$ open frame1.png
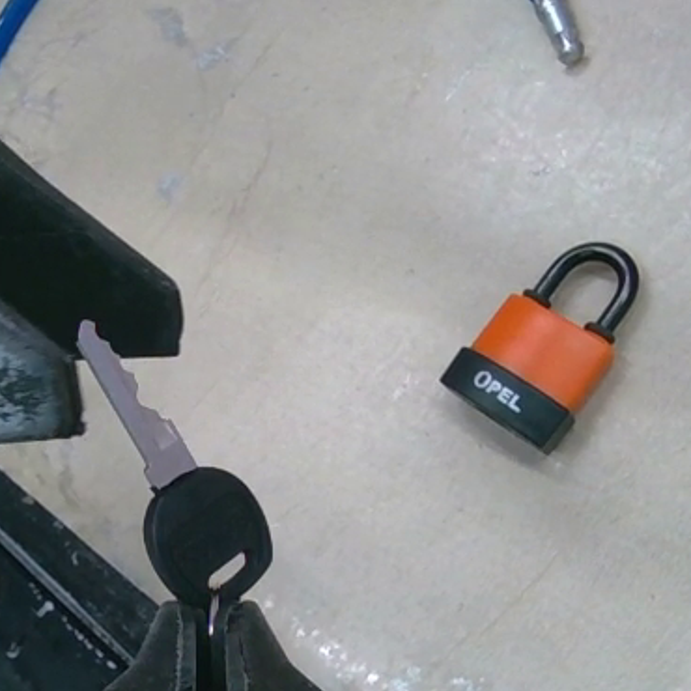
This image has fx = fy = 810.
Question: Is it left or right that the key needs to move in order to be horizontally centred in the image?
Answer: Right.

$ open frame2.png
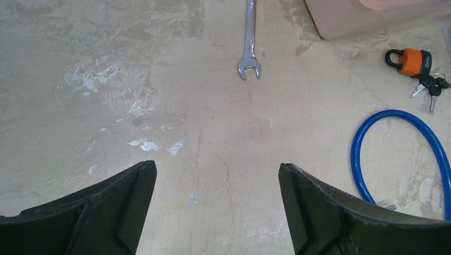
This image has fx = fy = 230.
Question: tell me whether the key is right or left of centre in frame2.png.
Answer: Right.

